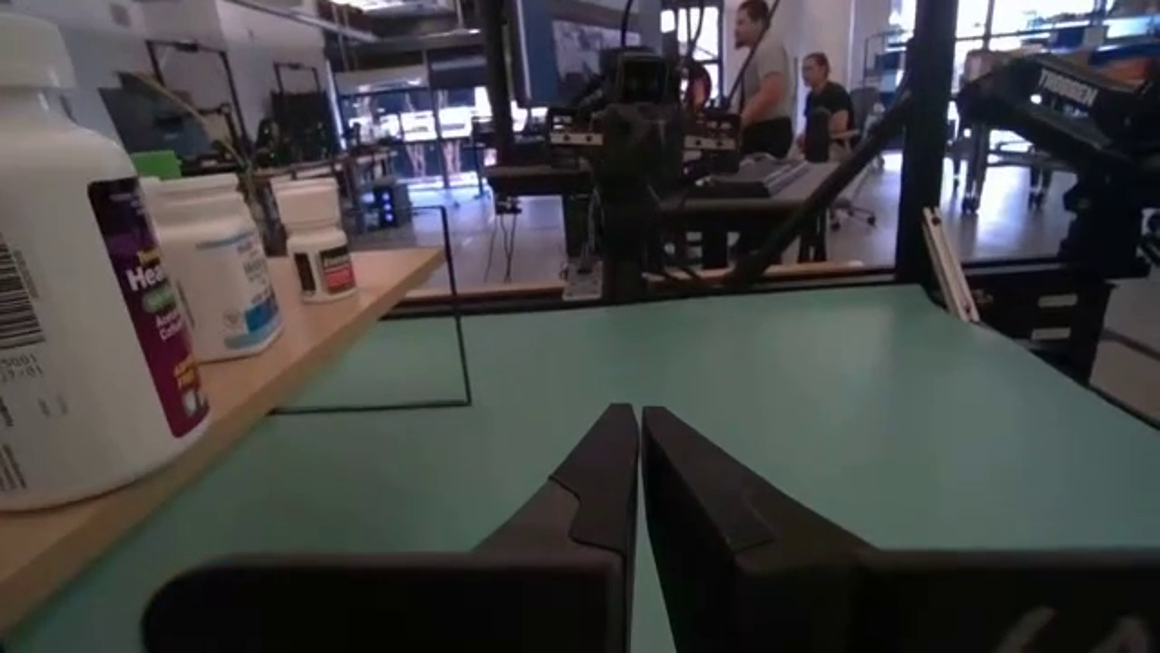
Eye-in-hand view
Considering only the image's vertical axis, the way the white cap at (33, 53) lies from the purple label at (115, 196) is up.
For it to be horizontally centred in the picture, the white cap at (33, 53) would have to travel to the right.
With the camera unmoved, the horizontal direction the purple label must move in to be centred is right.
